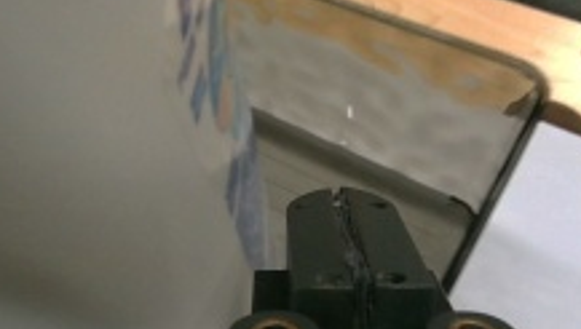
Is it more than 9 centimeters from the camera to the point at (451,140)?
Yes.
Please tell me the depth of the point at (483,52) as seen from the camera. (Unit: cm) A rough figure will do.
I'd say 18 centimeters.
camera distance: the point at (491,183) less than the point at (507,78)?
No.
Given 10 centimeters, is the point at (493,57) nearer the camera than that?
No.
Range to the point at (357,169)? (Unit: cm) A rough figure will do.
24 centimeters or so.
